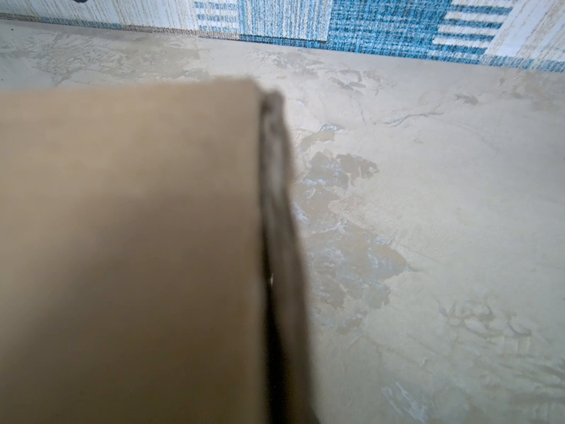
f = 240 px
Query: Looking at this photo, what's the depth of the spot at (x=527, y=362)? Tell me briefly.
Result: Around 15.4 centimeters.
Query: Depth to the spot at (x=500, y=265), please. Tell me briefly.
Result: Roughly 18.3 centimeters from the viewpoint.
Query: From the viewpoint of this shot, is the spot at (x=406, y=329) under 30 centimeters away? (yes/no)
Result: yes
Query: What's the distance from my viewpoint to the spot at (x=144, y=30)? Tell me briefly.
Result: Close to 36.8 centimeters.
